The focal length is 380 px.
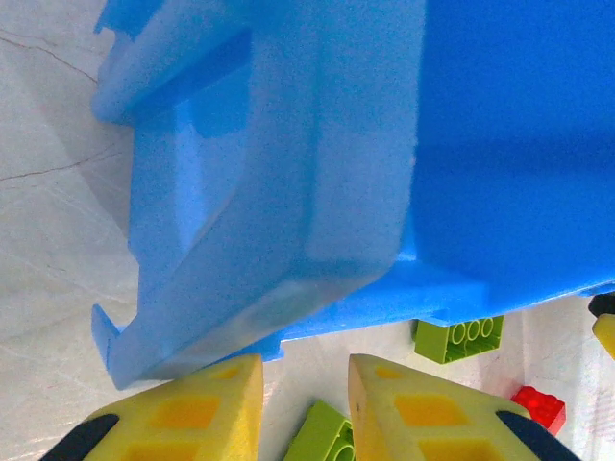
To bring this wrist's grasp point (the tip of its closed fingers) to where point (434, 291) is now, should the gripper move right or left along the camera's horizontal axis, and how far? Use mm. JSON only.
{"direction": "right", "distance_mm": 46}

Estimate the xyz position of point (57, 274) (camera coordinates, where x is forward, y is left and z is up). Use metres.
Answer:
(0.112, 0.073, -0.013)

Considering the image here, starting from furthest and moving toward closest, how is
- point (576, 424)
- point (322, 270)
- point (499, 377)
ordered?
point (576, 424), point (499, 377), point (322, 270)

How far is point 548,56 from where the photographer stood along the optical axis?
14.1 centimetres

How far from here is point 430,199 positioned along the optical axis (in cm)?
18.0

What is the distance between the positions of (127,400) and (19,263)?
6.6 centimetres

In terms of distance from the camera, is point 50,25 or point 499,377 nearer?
point 50,25

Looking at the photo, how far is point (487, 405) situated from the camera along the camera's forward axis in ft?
0.21

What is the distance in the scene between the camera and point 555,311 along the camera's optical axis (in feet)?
1.16

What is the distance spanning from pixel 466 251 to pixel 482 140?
4.8 cm

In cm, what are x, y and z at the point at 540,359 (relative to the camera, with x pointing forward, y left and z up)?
(34.3, -21.9, -11.8)

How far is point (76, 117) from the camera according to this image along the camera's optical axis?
0.362 ft

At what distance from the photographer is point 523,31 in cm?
14.7

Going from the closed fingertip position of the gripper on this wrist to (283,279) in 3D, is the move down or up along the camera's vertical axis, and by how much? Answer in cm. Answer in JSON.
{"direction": "up", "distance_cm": 3.0}

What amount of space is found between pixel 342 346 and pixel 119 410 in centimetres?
13.6

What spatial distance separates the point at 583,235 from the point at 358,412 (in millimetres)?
109

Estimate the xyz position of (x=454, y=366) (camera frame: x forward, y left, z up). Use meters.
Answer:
(0.253, -0.103, -0.091)

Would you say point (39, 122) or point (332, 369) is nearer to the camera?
point (39, 122)

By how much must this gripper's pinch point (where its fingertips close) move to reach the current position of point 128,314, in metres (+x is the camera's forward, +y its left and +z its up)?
(0.033, 0.059, 0.007)

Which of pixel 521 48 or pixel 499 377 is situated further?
pixel 499 377

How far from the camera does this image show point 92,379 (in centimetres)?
12.1

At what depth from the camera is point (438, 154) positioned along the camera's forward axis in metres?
0.18

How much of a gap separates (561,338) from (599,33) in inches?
13.15

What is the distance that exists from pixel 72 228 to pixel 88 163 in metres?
0.02

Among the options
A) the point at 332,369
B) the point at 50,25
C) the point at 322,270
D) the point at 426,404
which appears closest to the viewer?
the point at 322,270

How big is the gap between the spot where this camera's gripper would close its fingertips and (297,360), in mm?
82

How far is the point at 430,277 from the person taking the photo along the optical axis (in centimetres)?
14.7
